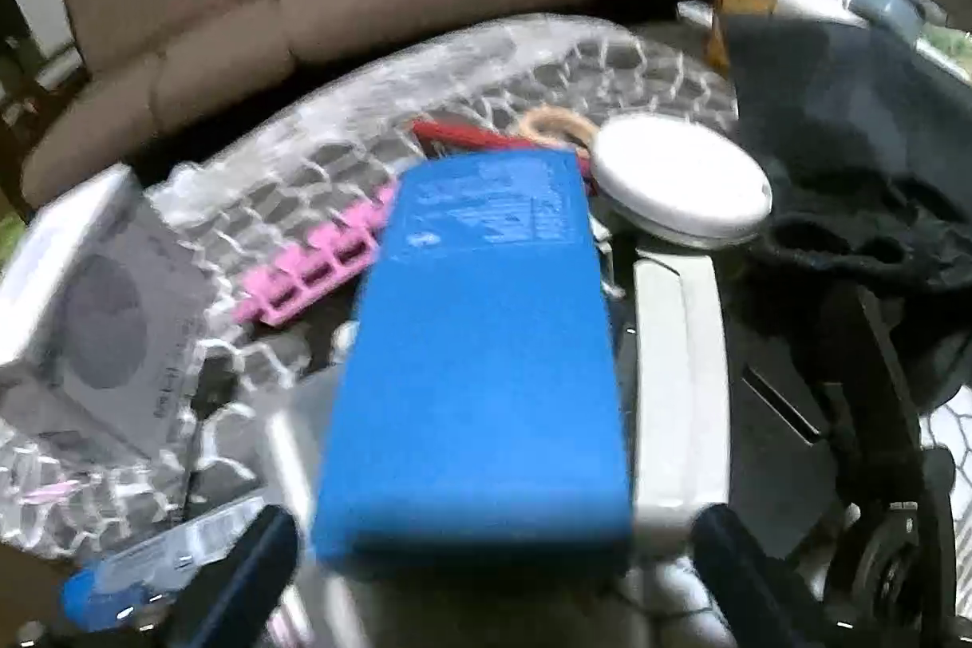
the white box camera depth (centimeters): 14.9
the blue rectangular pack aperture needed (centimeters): 7.2
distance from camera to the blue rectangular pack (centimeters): 11.2
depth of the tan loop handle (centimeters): 28.6
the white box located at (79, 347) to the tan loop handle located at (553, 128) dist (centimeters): 28.8
